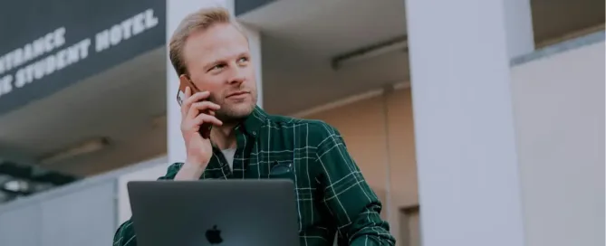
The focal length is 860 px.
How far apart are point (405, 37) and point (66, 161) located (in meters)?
4.79

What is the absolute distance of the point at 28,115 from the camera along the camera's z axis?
764 centimetres

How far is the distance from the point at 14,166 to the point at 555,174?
6.12 meters

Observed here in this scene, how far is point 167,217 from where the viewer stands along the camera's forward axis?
154 cm

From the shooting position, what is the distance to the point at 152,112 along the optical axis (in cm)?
793

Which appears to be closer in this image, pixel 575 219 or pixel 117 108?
pixel 575 219

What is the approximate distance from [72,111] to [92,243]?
5.38 feet

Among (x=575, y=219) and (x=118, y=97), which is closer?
(x=575, y=219)

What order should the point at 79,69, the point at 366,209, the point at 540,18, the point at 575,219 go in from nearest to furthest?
the point at 366,209
the point at 575,219
the point at 540,18
the point at 79,69

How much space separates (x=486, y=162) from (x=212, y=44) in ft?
9.06

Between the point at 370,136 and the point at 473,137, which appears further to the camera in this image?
the point at 370,136

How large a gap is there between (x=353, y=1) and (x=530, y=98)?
4.82ft

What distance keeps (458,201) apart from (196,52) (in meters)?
2.79

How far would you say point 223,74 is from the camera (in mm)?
1739

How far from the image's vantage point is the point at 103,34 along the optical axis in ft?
21.8

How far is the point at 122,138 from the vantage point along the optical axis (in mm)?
8719

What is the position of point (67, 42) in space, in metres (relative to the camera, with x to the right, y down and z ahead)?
(-1.92, -0.66, 7.01)

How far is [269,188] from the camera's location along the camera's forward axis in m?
1.49

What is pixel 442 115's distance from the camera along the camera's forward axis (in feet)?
14.8

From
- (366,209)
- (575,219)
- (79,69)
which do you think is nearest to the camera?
(366,209)

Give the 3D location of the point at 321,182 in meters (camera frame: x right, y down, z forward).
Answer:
(0.04, 0.11, 1.66)

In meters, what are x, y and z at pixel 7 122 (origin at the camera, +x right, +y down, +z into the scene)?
(-2.71, 0.00, 7.88)

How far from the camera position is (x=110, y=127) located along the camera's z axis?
8328 millimetres
